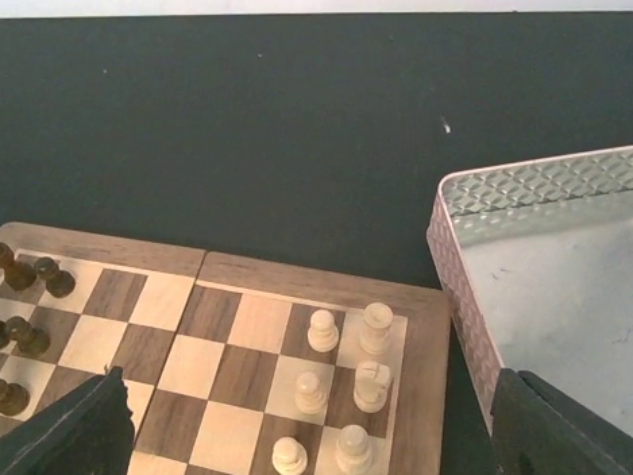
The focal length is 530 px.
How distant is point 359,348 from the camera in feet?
0.908

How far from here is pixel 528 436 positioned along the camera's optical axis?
0.271 feet

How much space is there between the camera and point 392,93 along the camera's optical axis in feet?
1.378

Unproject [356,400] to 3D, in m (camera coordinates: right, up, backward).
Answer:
(0.019, -0.079, -0.259)

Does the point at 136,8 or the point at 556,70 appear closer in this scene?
the point at 556,70

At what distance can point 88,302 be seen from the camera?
29.9 cm

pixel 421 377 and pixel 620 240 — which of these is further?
pixel 620 240

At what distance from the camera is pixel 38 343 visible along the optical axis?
0.278 m

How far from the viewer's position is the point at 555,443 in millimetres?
74

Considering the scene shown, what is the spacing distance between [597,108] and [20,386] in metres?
0.425

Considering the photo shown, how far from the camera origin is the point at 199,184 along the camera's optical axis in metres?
0.376

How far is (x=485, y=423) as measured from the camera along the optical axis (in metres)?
0.278

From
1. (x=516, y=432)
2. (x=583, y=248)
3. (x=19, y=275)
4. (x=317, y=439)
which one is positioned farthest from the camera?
(x=583, y=248)

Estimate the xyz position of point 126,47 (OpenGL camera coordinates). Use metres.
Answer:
(-0.176, 0.175, -0.474)

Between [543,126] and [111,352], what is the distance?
1.091 ft

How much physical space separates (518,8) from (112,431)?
0.538 m

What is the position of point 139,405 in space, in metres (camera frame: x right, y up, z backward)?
(-0.089, -0.085, -0.265)

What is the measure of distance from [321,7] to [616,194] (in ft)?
1.065

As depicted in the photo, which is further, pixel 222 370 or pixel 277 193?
pixel 277 193

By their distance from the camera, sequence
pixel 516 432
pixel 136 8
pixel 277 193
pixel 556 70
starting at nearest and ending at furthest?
pixel 516 432 < pixel 277 193 < pixel 556 70 < pixel 136 8

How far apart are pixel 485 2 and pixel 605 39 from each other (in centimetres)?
11.5

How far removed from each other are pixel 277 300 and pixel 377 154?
0.146 meters

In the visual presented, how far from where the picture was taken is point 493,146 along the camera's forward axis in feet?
1.259
